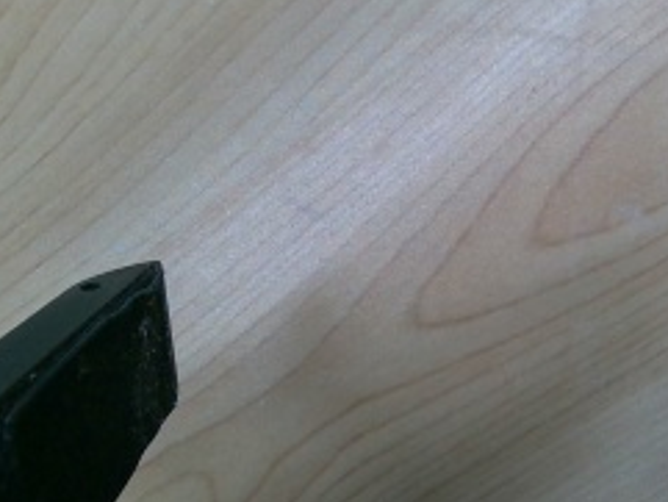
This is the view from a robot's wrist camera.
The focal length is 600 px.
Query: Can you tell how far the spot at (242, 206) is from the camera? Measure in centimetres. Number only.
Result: 12.7
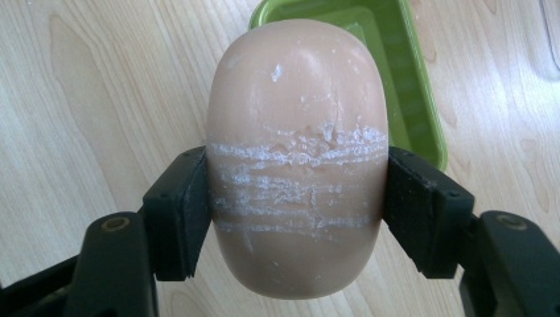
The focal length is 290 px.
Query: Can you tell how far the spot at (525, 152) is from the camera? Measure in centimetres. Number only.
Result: 22.4
